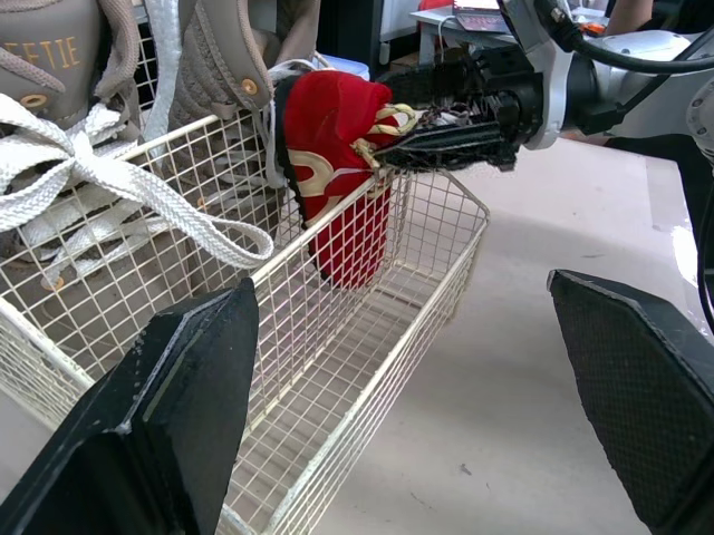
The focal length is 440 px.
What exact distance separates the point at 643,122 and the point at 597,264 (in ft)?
0.70

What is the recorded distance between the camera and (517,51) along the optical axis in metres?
0.25

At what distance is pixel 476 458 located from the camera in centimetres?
28.0

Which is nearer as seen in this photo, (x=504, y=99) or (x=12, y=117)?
(x=12, y=117)

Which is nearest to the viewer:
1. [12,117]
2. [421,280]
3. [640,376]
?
[640,376]

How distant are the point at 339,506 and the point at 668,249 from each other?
1.446 ft

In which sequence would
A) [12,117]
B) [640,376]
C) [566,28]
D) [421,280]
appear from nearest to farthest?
[640,376] < [12,117] < [566,28] < [421,280]

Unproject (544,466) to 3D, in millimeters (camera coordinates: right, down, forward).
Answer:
(117, 133, 278)

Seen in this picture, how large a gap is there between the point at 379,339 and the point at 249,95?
20.0 cm

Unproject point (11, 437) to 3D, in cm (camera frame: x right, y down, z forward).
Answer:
(-21.5, 10.9, 26.1)

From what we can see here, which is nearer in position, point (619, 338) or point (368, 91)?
point (619, 338)

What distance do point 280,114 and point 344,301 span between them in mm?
173

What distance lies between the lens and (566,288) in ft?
0.31

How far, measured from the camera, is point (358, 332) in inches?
13.87

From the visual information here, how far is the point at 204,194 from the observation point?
26.2 cm

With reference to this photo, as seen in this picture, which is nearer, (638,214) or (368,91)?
(368,91)

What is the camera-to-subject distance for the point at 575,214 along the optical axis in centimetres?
51.8

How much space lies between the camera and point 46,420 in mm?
264

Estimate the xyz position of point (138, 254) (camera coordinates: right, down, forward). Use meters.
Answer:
(-0.128, -0.003, 0.248)

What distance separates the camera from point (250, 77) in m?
0.23

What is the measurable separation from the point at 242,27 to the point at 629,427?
0.769ft

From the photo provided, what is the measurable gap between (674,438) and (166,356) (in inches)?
2.93

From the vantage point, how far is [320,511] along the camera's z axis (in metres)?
0.25
